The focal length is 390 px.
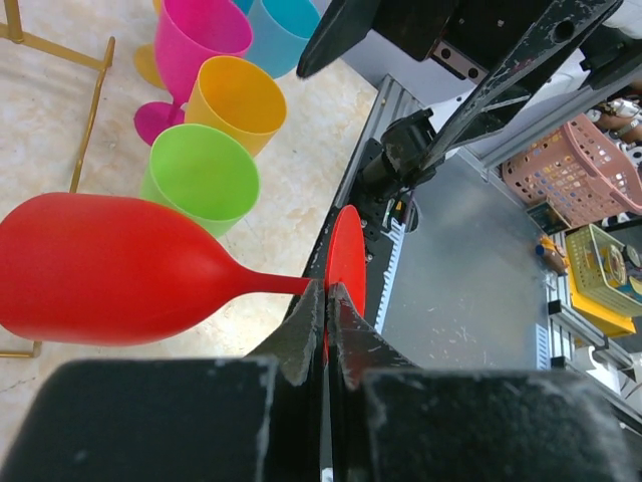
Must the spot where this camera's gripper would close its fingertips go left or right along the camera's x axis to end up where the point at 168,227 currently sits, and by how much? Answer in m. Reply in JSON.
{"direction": "left", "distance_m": 0.075}

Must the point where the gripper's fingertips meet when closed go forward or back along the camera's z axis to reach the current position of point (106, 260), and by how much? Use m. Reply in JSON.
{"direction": "forward", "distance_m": 0.020}

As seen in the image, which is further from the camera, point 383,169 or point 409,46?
point 383,169

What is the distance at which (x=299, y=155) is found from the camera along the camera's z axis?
0.583 m

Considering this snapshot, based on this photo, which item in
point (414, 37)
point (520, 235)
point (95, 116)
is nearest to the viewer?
point (414, 37)

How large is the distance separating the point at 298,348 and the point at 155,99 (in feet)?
1.612

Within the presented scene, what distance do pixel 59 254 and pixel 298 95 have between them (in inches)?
20.86

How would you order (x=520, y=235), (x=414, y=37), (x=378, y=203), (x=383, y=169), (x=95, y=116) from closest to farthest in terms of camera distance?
(x=414, y=37), (x=95, y=116), (x=383, y=169), (x=378, y=203), (x=520, y=235)

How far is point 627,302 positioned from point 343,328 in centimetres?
136.2

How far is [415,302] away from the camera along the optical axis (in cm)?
58.6

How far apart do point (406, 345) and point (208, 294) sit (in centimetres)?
41.3

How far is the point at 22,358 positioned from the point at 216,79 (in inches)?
11.38

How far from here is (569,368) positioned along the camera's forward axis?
0.708 metres

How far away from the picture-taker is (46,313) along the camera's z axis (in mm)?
170

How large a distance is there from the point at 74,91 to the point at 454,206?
0.624 metres

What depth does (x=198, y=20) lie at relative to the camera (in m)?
0.388

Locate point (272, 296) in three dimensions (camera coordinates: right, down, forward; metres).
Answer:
(-0.064, 0.065, 0.466)

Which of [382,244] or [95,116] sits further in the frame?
[382,244]

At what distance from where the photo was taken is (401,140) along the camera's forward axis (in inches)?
20.43

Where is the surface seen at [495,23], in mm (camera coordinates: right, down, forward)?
(93, -120, 213)

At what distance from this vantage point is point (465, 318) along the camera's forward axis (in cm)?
63.4

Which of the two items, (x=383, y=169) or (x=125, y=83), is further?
(x=383, y=169)

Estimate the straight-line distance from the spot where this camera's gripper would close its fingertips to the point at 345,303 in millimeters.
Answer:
31

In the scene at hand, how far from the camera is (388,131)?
0.529 m

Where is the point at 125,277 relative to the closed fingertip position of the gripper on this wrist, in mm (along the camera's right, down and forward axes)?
(-88, -3, 21)

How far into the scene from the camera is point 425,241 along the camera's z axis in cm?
65.8

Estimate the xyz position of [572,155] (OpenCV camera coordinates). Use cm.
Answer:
(49.4, -17.3, 77.8)
